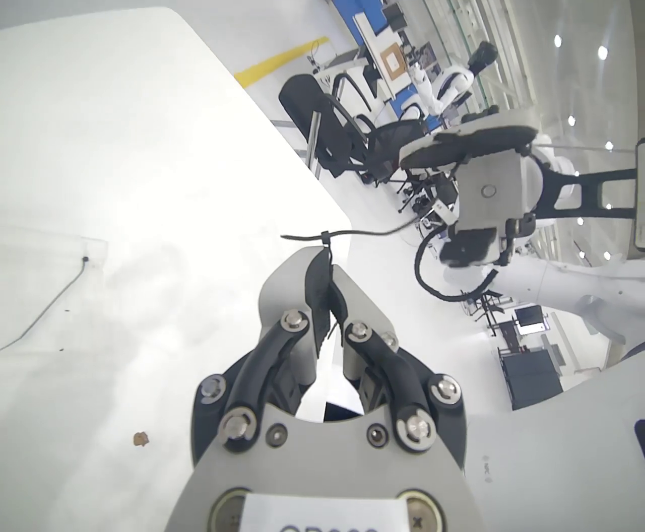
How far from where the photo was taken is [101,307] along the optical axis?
0.210m

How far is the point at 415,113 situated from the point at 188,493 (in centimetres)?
272.3

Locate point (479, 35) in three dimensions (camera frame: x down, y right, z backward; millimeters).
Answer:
(-4152, 2711, -3926)

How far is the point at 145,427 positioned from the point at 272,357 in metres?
0.232

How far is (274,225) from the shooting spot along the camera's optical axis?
43.3 centimetres

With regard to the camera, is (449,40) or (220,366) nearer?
(220,366)

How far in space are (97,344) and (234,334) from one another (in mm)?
138

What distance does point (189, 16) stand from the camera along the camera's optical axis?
4.704 ft

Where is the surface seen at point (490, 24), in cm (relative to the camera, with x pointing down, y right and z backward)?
(-417.8, 278.9, -371.8)

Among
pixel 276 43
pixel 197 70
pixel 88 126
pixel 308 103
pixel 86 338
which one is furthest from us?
pixel 276 43

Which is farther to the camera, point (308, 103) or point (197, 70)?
point (308, 103)

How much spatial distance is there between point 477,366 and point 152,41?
467.8cm

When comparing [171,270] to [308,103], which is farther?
[308,103]

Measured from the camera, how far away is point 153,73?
12.69 inches

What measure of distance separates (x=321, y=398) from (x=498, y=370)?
215.07 inches

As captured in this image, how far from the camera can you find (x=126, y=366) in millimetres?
212

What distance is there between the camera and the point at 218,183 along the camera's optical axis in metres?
0.363

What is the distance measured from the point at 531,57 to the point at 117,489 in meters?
6.434

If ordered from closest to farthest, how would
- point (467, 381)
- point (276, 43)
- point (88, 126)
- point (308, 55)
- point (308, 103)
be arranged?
1. point (88, 126)
2. point (308, 103)
3. point (276, 43)
4. point (308, 55)
5. point (467, 381)

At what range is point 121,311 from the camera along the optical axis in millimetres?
221

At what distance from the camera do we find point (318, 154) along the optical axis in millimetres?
1103

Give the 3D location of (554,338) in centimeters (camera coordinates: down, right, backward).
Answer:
(144.5, 448.5, -452.4)

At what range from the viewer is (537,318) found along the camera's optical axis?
4459 millimetres
